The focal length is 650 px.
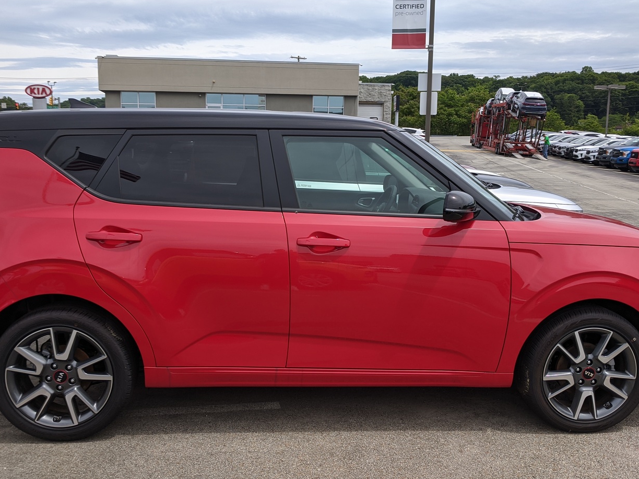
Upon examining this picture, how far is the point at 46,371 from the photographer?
3527 millimetres

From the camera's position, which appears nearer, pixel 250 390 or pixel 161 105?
pixel 250 390

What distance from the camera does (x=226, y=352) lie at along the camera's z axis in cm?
358

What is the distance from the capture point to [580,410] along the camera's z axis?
12.2 feet

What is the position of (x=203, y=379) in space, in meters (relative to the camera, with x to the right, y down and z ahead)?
(-0.65, 0.78, 3.63)

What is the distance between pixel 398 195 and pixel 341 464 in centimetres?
150

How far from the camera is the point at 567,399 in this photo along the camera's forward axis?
12.5 feet

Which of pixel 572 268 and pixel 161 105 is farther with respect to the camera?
pixel 161 105

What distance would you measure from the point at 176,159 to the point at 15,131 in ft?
2.95

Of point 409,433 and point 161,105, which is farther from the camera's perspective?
point 161,105

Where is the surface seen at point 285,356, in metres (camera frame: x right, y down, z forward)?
(-0.19, 0.65, 3.60)

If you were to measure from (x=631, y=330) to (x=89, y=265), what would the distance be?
3.03 meters

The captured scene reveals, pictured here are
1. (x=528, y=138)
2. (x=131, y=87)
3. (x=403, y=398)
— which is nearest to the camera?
(x=403, y=398)

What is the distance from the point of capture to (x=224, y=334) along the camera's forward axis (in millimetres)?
3553

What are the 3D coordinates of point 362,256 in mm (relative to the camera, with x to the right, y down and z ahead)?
(229, 91, 3480)

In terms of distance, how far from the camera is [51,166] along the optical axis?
3.59 metres

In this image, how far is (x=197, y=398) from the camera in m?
4.24

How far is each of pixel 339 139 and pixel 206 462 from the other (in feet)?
6.25

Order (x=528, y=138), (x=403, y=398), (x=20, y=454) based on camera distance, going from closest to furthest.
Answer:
(x=20, y=454) < (x=403, y=398) < (x=528, y=138)

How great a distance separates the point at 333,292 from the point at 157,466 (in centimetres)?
128

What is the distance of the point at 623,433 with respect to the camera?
376 cm

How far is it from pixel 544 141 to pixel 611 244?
40320 mm

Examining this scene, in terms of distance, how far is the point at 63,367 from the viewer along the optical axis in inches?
139
